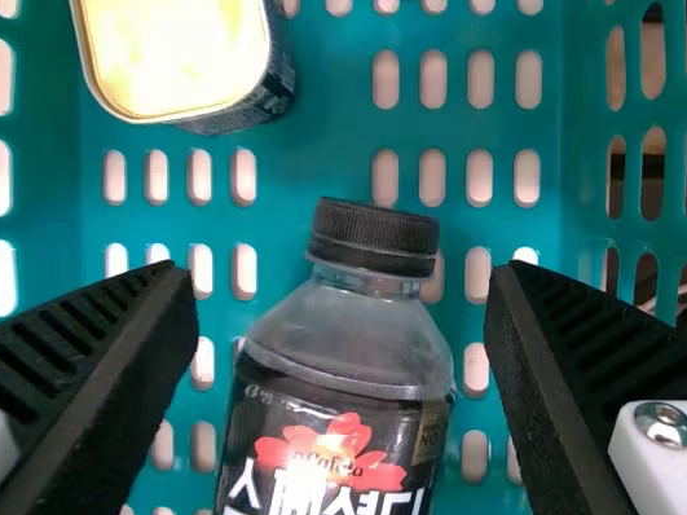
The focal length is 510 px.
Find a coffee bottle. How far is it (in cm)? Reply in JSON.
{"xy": [352, 335], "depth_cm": 14.0}
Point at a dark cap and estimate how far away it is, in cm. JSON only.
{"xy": [377, 232], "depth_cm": 14.2}
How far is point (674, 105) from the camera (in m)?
0.13
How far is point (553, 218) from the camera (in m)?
0.19
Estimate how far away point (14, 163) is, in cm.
17.5
